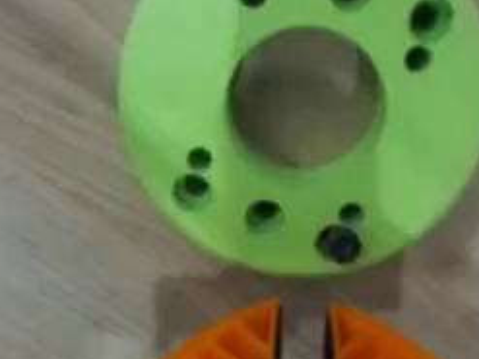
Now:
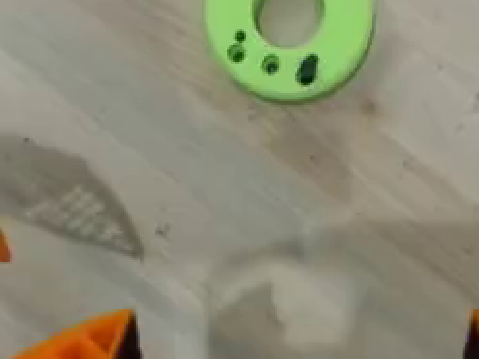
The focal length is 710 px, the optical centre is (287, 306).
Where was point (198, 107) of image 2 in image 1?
[119, 252]
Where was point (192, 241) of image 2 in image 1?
out of view
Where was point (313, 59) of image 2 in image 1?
[353, 214]
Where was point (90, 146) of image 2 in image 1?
out of view
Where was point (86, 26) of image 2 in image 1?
out of view
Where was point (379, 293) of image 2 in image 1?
out of view
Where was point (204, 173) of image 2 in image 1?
out of view
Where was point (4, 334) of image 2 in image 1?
out of view
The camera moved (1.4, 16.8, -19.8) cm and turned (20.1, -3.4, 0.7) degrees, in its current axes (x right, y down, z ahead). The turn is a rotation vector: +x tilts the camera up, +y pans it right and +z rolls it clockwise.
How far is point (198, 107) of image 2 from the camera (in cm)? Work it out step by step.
Same point in image 1: (119, 252)
Lens distortion: small
Corrected for the turn = (119, 252) rotated by (-20.1, 3.4, -0.7) degrees = (159, 507)
Shift in y = 507 - 107 = 400 px
Pixels from centre = 507 - 306 = 201 px
Depth = (focal length * move down - pixels from centre * move ahead) / shift = (710 * 16.8 - 201 * (-19.8)) / 400 = (11928 - (-3979.8)) / 400 = 15907.8 / 400 = 39.8 cm
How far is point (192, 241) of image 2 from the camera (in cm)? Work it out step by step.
Same point in image 1: out of view, so can't triangulate
Depth ≈ 40.6 cm
